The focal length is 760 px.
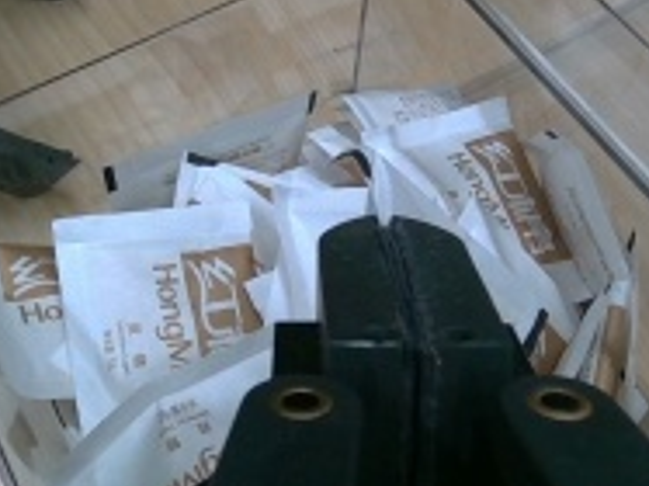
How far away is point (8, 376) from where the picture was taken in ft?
0.541

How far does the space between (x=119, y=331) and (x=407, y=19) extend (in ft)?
0.391

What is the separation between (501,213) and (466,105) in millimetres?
47

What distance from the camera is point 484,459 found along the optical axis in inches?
3.12

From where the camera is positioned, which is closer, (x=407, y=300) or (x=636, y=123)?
(x=407, y=300)

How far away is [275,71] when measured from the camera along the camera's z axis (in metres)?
0.215

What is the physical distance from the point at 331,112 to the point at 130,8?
0.417 ft

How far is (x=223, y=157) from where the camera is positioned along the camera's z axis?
22.4 centimetres

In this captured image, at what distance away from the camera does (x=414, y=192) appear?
0.206m

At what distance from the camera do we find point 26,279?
0.626 ft

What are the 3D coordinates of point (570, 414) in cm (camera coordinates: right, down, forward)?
(2.3, 1.6, 7.0)

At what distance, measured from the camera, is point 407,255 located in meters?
0.105

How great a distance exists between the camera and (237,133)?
0.725 feet

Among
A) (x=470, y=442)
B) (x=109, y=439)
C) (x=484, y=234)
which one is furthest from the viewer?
(x=484, y=234)

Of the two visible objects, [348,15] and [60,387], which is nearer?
[60,387]

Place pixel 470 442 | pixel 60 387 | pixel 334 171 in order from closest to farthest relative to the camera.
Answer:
1. pixel 470 442
2. pixel 60 387
3. pixel 334 171

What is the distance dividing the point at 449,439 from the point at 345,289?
2.2 cm

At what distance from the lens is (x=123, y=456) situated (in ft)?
0.499

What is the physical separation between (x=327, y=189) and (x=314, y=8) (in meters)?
0.048

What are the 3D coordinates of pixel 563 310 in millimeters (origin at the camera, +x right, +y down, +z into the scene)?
(65, 18, 207)

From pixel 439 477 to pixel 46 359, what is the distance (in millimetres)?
126

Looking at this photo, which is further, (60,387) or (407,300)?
(60,387)

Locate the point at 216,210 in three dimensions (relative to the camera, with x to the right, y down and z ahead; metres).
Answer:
(-0.028, -0.009, 0.198)
